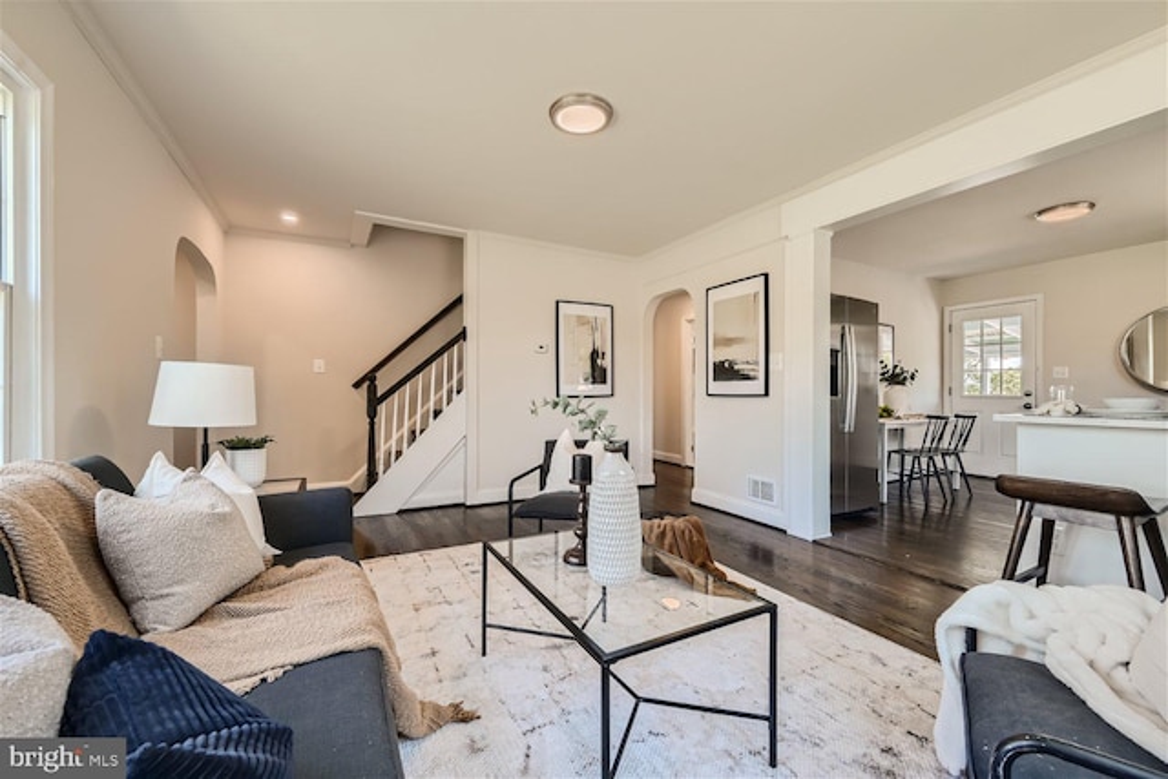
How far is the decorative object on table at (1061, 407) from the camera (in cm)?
206.6
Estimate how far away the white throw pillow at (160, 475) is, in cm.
148.4
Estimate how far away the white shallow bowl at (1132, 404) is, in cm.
203.5
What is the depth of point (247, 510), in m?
1.75
